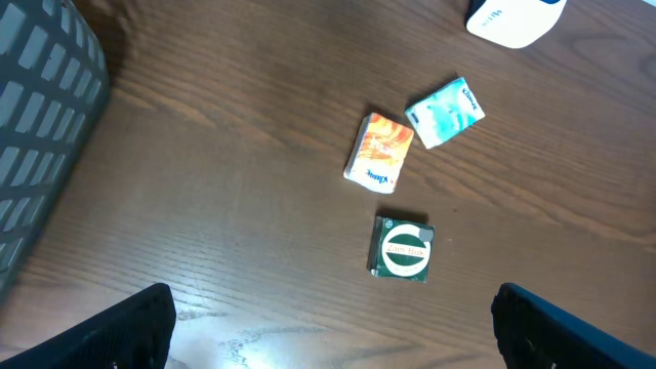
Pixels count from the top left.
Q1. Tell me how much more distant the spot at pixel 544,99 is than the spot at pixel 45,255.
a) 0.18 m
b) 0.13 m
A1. b) 0.13 m

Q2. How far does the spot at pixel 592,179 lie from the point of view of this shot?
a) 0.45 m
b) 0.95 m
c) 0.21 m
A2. a) 0.45 m

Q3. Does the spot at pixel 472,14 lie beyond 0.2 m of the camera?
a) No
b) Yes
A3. b) Yes

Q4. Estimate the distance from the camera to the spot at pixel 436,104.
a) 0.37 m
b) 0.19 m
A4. a) 0.37 m

